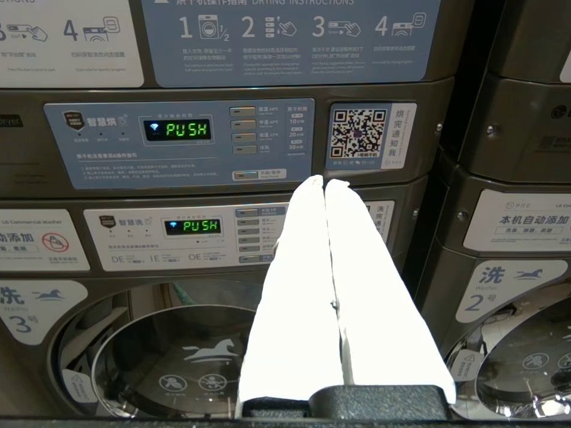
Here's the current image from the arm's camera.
**Compute the real length of the control panel.**
Roughly 28.1 cm.

**Which is closest to the camera between the washer door and the control panel?**
That would be the control panel.

